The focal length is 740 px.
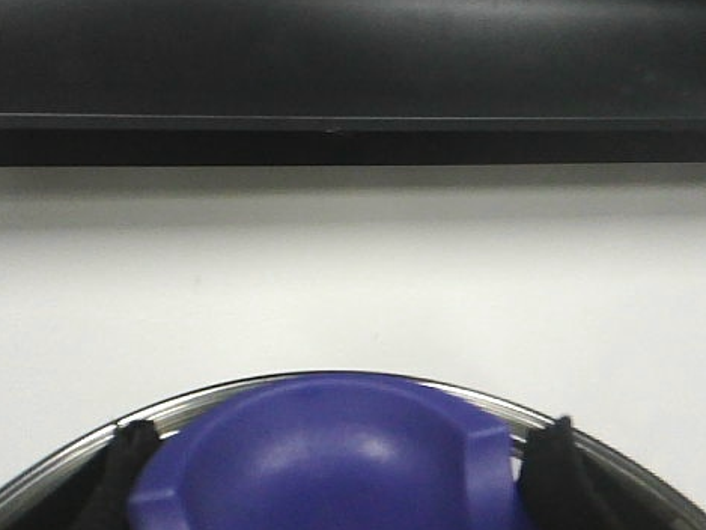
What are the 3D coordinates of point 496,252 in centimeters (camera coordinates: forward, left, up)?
(43.9, -8.4, 0.8)

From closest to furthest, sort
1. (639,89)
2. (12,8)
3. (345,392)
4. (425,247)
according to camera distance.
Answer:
(345,392)
(12,8)
(639,89)
(425,247)

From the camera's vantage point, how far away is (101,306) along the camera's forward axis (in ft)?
1.30

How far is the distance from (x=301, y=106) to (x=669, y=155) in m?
0.19

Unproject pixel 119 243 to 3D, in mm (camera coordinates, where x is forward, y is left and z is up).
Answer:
(389, 122, 11)

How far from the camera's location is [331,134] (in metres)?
0.33

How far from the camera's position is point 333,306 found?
426 mm

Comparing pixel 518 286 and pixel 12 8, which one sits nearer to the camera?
pixel 12 8

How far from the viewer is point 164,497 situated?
0.09 meters

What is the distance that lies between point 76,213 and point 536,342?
10.93 inches

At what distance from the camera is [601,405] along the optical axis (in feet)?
1.58

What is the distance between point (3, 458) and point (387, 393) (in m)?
0.37

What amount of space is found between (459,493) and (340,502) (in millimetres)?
16

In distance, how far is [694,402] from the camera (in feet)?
1.63

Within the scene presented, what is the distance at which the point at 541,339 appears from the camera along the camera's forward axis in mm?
460

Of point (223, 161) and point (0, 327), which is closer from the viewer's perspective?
point (223, 161)

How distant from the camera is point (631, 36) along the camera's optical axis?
1.268ft

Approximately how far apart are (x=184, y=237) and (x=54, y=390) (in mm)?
109

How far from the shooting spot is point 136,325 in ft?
1.32

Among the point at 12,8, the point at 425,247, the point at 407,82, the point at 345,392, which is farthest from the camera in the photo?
the point at 425,247

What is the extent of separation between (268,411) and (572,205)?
0.37 metres

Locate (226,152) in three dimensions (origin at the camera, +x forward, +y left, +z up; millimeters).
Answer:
(323, 55, 49)

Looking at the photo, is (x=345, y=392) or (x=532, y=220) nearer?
(x=345, y=392)
